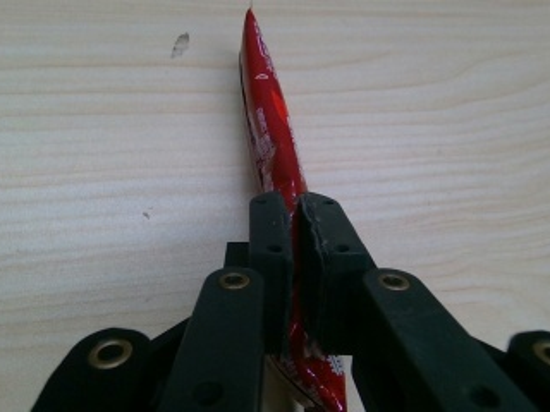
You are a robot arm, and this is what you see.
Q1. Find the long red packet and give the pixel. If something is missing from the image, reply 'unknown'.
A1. column 270, row 129

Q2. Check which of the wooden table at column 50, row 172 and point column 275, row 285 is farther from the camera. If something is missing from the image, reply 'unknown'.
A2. The wooden table at column 50, row 172

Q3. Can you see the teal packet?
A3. No

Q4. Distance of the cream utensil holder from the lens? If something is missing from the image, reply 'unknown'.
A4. unknown

